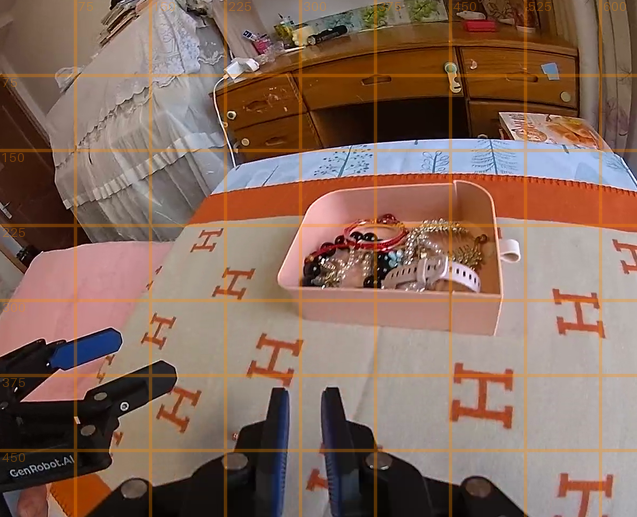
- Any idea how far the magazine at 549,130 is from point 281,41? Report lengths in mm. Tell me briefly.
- Around 1114 millimeters.
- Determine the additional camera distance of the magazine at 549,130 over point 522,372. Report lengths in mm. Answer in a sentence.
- The magazine at 549,130 sits 362 millimeters further back.
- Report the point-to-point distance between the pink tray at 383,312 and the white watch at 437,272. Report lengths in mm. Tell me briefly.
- approx 57 millimeters
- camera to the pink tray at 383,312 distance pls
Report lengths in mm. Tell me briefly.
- Depth: 246 millimeters.
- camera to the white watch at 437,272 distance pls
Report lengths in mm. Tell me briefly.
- About 209 millimeters from the camera.
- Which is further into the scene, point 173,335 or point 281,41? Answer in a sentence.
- Point 281,41 is the more distant one.
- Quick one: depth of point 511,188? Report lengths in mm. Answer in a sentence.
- Its depth is about 322 millimeters.
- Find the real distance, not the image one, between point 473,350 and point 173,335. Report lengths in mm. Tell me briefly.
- approx 306 millimeters
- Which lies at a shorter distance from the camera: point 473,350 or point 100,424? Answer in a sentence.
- It looks like point 100,424 is nearer.
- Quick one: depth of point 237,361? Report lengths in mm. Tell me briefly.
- Roughly 284 millimeters from the viewpoint.
